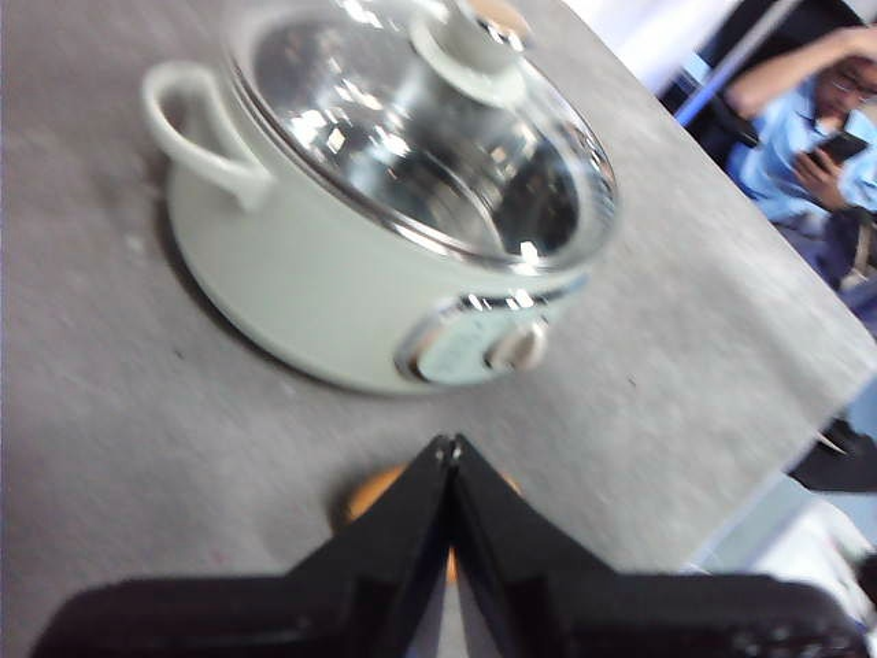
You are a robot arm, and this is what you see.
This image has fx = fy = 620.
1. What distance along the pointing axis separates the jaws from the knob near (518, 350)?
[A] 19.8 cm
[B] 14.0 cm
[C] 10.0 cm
[A] 19.8 cm
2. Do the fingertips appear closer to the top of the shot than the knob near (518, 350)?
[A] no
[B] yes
[A] no
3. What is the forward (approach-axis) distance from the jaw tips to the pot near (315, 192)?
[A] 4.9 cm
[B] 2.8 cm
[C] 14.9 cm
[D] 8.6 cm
[C] 14.9 cm
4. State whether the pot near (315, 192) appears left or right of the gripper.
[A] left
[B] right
[A] left
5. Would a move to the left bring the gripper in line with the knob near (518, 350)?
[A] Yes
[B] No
[B] No
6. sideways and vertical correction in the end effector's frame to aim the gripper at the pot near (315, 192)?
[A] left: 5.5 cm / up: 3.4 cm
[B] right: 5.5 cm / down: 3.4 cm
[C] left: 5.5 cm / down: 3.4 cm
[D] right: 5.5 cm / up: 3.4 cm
[A] left: 5.5 cm / up: 3.4 cm
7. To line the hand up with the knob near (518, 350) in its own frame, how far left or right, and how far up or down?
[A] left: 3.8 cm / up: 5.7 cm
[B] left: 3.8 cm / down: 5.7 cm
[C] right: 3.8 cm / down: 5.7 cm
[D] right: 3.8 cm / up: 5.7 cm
[C] right: 3.8 cm / down: 5.7 cm
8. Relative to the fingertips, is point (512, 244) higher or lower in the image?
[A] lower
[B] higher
[B] higher
